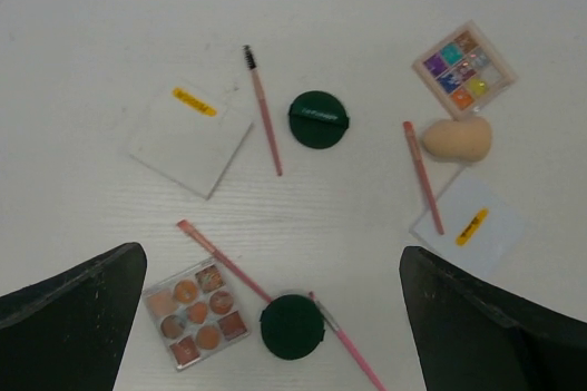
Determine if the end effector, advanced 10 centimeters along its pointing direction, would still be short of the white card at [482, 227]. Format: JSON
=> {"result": true}
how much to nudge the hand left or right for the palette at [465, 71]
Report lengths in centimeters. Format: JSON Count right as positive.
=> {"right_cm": 16.6}
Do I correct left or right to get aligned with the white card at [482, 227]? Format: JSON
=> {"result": "right"}
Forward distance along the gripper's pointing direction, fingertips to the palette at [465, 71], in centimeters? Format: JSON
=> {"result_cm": 26.5}
